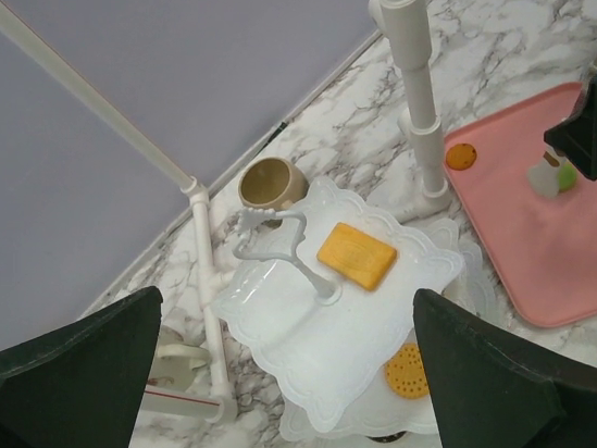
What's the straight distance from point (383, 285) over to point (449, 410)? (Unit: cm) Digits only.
19.2
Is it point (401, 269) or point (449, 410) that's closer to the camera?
point (449, 410)
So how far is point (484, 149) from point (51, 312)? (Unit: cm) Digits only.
75.7
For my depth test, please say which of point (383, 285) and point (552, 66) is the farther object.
point (552, 66)
